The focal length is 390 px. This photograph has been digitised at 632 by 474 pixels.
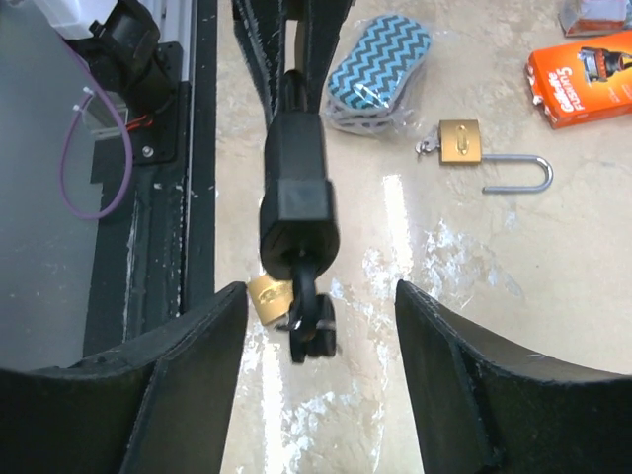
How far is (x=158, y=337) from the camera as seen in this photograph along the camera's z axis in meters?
0.09

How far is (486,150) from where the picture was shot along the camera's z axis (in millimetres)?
466

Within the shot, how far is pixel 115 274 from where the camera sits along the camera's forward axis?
0.46m

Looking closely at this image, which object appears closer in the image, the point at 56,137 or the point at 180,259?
the point at 180,259

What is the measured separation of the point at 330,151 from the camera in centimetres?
48.9

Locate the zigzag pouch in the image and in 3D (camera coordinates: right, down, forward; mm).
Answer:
(380, 63), at (67, -210, 453)

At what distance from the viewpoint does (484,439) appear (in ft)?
0.22

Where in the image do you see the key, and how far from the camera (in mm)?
(313,335), 135 mm

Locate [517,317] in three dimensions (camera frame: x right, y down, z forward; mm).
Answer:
(202, 78, 402)

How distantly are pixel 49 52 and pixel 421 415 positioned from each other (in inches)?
29.30

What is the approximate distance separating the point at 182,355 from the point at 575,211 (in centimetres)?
47.2

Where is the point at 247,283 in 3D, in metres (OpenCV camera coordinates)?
(-0.085, 0.045, 0.432)

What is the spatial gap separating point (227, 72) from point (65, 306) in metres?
0.37

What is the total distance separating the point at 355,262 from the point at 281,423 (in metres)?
0.19

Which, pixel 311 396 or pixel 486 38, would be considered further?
pixel 486 38

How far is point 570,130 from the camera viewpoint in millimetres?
462

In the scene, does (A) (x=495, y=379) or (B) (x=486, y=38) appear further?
(B) (x=486, y=38)

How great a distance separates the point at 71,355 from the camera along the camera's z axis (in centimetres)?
43.4

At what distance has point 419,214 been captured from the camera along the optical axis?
0.45 metres
